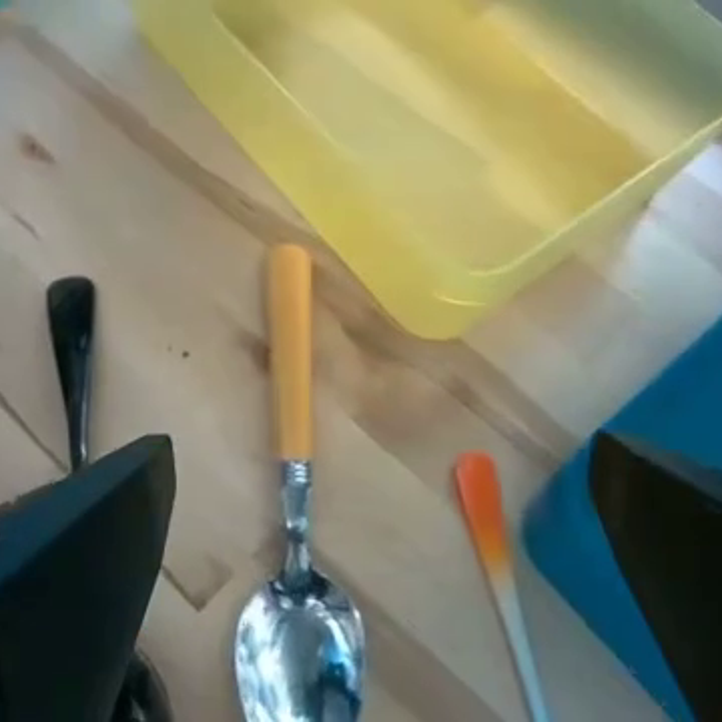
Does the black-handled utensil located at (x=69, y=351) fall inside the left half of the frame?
yes
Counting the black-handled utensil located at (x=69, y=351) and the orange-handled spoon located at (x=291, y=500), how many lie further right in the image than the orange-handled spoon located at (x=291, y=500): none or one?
none
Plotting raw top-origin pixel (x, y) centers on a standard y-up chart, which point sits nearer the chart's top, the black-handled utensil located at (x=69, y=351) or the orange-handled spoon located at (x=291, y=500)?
the orange-handled spoon
